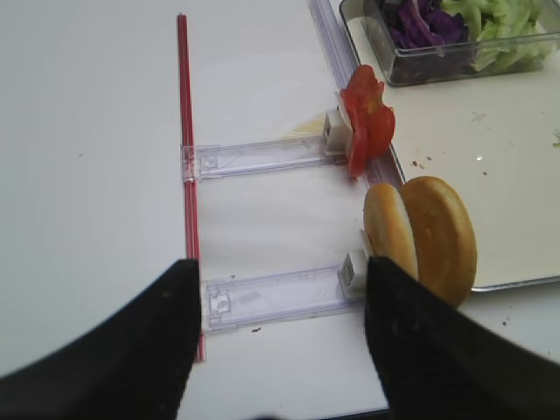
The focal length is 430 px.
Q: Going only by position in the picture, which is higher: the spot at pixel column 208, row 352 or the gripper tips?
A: The gripper tips
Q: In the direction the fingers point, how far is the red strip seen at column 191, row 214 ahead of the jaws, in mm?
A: 238 millimeters
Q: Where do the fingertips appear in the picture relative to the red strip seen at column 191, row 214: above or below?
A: Below
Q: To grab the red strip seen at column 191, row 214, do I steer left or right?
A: Left
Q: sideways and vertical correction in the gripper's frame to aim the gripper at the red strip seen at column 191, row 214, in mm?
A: Left: 77 millimeters and down: 87 millimeters
